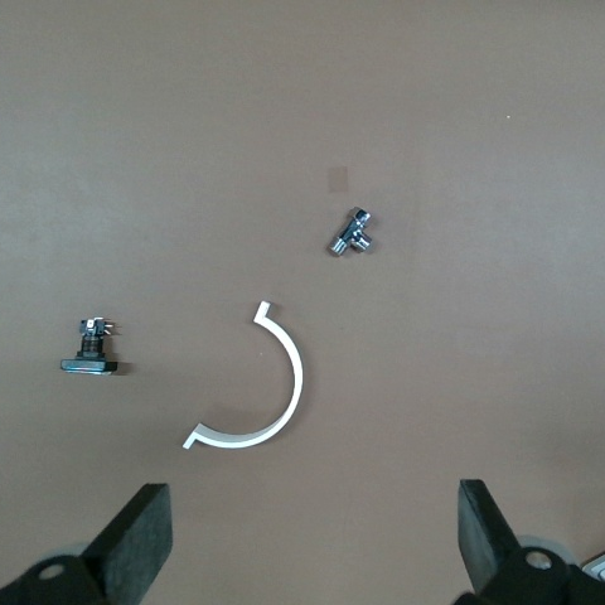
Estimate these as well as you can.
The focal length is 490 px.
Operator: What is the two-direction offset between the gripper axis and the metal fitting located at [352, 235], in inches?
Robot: Move the gripper 1 in right and 4 in up.
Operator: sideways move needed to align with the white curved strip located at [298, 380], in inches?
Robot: 2 in left, approximately.
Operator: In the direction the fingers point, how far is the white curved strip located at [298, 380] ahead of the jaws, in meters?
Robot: 0.41 m forward.
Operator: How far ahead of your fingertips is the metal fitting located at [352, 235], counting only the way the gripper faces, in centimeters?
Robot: Roughly 41 cm ahead of the tips.
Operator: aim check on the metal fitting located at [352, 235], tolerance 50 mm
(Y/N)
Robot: N
